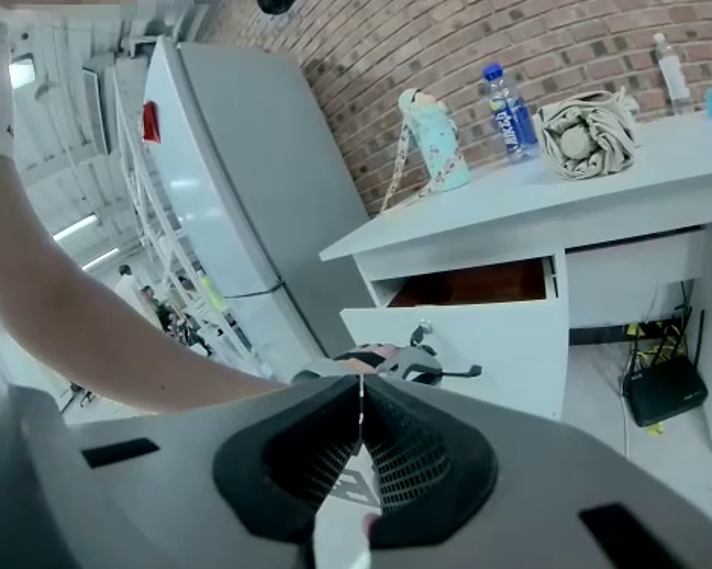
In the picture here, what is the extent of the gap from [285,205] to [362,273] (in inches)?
14.47

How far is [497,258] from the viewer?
269mm

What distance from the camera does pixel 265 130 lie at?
1.929 ft

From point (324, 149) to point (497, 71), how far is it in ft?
2.05

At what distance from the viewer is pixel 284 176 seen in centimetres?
63.6

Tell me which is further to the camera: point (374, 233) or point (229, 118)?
point (229, 118)

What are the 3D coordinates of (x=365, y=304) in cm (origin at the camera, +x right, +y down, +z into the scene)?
(3.7, 7.7, 86.5)

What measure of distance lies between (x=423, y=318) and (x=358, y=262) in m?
0.18

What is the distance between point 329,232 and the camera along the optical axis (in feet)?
2.49

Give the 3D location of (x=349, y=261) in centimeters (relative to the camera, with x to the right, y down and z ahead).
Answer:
(-2.4, -8.3, 81.3)

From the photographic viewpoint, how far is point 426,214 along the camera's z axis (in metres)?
0.31

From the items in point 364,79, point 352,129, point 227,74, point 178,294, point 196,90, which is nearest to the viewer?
point 196,90

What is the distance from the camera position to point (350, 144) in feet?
2.78

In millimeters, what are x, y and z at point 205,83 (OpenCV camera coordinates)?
(-431, -550, 438)

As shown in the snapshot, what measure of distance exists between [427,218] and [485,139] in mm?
558

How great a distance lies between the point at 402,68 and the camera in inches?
22.50

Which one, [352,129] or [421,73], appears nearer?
[421,73]

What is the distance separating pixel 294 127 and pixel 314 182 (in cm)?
20.8

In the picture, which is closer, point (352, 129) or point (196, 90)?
point (196, 90)

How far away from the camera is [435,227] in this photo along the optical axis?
0.776ft

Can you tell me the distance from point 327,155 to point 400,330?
739 millimetres

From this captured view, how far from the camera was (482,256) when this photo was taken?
28.1 cm

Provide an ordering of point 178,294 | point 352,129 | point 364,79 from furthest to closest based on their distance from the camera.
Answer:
point 178,294
point 352,129
point 364,79
